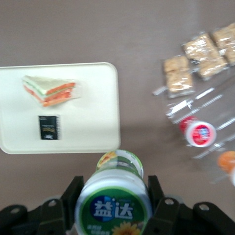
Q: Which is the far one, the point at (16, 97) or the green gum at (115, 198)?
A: That would be the point at (16, 97).
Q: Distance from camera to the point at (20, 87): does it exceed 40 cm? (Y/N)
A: Y
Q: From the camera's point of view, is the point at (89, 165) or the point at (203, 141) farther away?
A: The point at (89, 165) is further away.
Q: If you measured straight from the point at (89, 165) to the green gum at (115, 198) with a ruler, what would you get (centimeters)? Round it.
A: It comes to 50 cm.
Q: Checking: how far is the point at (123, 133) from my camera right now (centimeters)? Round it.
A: Approximately 58 cm.
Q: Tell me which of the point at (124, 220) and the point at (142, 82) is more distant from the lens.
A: The point at (142, 82) is deeper.
